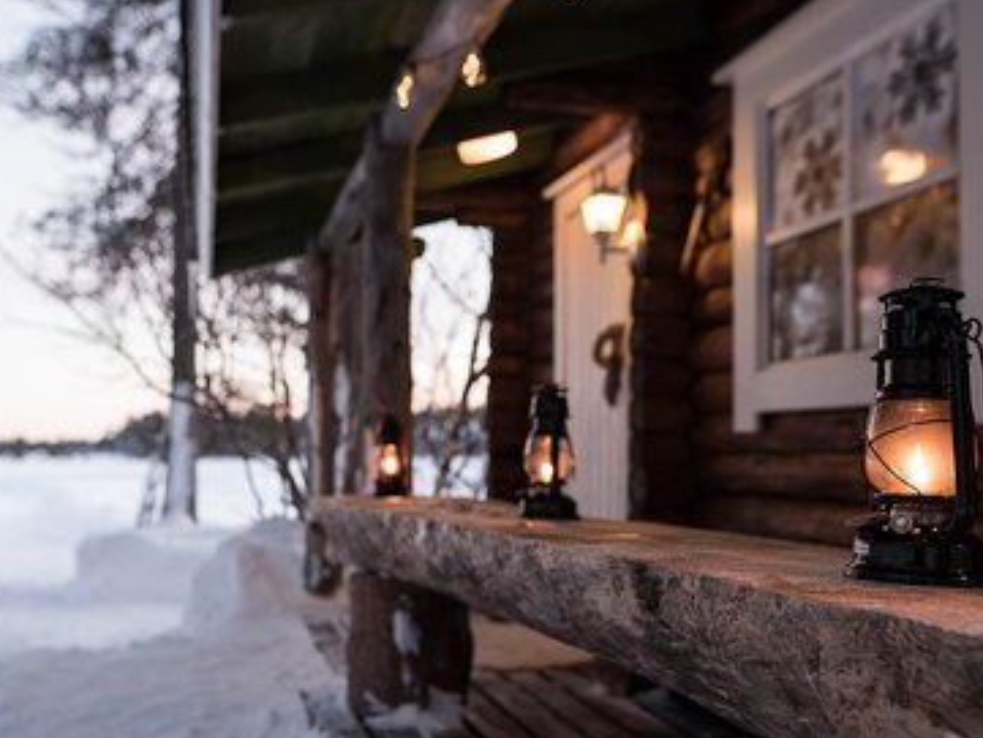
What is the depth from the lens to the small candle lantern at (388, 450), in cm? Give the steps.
Edges: (389, 413), (391, 497)
True span across the line of sight ≈ 39.9 cm
Span in pixels = √((391 - 389)² + (497 - 413)²) = 84 px
Focal length ≈ 940 px
Distance from the camera = focal length × true span / span in pixels = 940 × 39.9 / 84 = 446.5 cm
